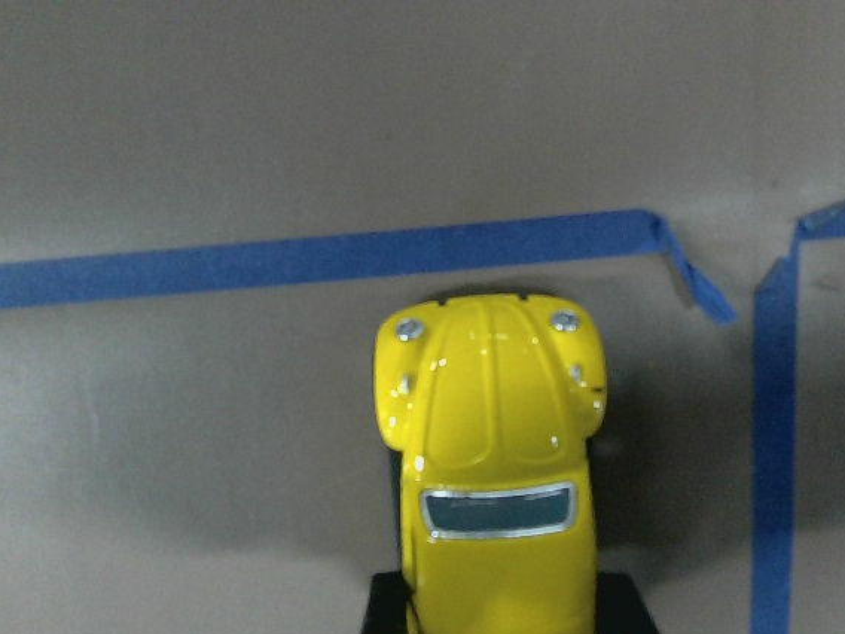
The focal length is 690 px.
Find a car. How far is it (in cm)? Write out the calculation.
Position in the image: (490, 445)
Edge pixels: (399, 503), (592, 503)
Size in pixels = 592 - 399 = 193 px
Real size: about 3.8 cm
Depth = focal length * real size / size in pixels = 690 * 3.8 / 193 = 13.6 cm
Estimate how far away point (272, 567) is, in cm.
17.2
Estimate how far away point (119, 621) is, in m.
0.175
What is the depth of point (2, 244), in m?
0.154
